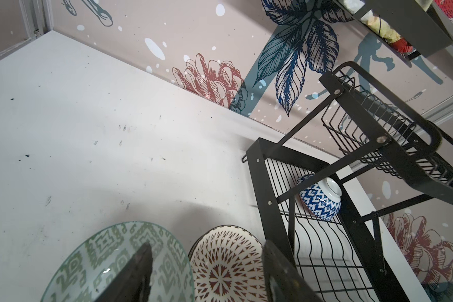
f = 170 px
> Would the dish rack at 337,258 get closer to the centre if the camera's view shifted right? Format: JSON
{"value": "yes"}
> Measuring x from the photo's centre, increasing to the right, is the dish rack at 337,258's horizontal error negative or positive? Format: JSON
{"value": "positive"}
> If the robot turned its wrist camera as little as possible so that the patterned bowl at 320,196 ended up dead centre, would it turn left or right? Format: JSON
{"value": "right"}
